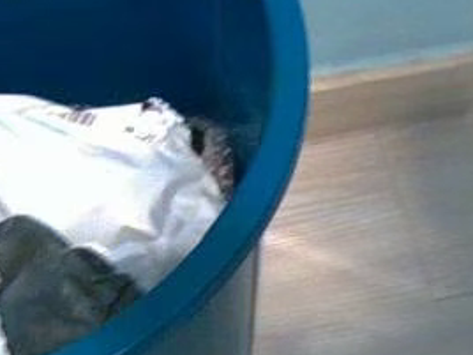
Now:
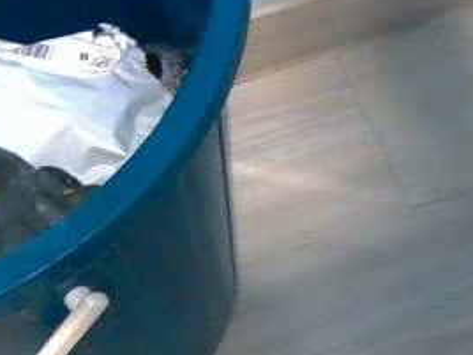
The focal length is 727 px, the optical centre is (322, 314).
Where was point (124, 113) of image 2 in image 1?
[162, 193]
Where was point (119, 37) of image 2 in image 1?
[166, 114]
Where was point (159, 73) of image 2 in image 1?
[201, 149]
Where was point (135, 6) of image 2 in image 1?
[186, 80]
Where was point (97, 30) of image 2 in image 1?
[146, 105]
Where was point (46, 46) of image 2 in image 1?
[93, 115]
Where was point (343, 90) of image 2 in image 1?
[380, 171]
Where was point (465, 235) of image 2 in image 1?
out of view
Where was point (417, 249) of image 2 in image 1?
[436, 343]
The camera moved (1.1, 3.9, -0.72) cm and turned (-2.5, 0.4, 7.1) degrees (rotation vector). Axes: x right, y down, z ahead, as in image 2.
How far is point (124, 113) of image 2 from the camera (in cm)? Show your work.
In image 1: (162, 193)
Lens distortion: small
Without the rotation = (162, 193) rotated by (2.5, -0.4, -7.1) degrees = (140, 181)
Parallax in y = 181 - 113 = 68 px
Pixels from centre = 181 - 314 = -133 px
Depth = (focal length × move down - pixels from centre × move ahead) / parallax = (727 × 3.9 - (-133) × (-0.72)) / 68 = (2835.3 - 95.76) / 68 = 2739.54 / 68 = 40.3 cm
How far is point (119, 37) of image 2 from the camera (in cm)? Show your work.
In image 1: (166, 114)
Lens distortion: small
Without the rotation = (166, 114) rotated by (2.5, -0.4, -7.1) degrees = (133, 101)
Parallax in y = 101 - 37 = 64 px
Pixels from centre = 101 - 314 = -213 px
Depth = (focal length × move down - pixels from centre × move ahead) / parallax = (727 × 3.9 - (-213) × (-0.72)) / 64 = (2835.3 - 153.36) / 64 = 2681.94 / 64 = 41.9 cm
